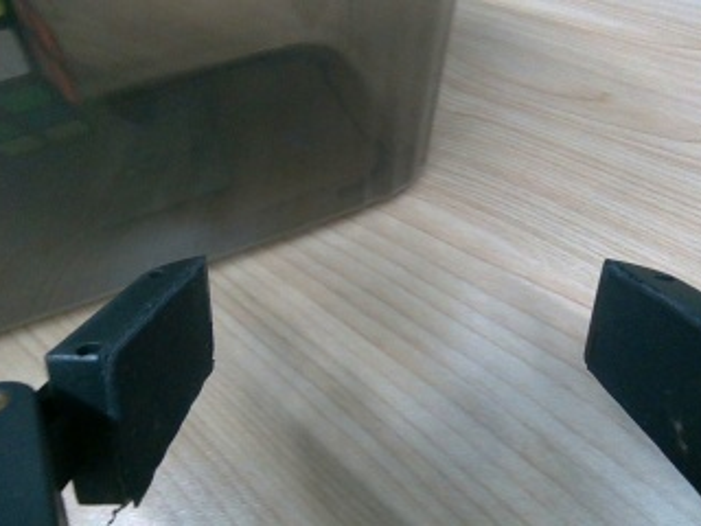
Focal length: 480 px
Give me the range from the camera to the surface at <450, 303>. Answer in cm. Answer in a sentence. Seen from the camera, the surface at <450, 303> lies at a depth of 14.3 cm.
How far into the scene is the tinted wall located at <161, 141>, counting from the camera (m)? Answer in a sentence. Relative to the camera, the tinted wall located at <161, 141> sits at a depth of 0.129 m.
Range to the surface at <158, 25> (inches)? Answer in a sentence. From where the picture was taken, the surface at <158, 25> is about 4.3 in away.
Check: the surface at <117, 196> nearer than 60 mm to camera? no
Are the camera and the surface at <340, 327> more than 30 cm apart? no
